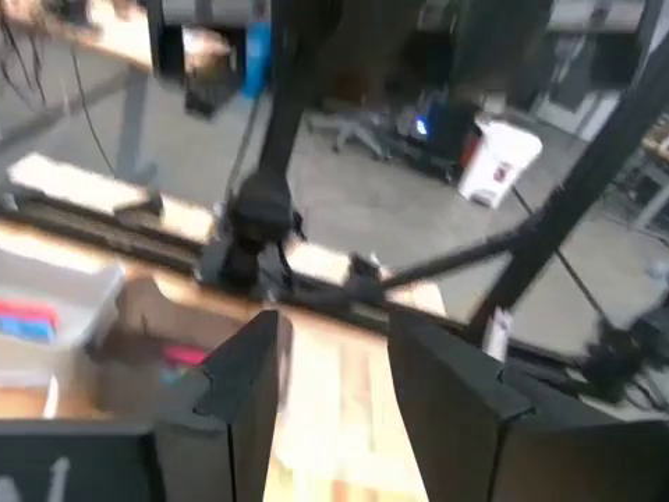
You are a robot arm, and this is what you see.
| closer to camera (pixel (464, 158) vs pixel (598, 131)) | Pixel (598, 131). |
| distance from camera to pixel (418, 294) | 819 millimeters. |
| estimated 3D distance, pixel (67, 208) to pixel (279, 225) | 329 millimeters. |
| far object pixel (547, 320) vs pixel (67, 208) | Pixel (547, 320). |
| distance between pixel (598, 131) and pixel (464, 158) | 3560 millimeters. |
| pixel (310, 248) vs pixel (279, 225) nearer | Pixel (279, 225). |
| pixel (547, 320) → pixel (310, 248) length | 2392 millimeters. |
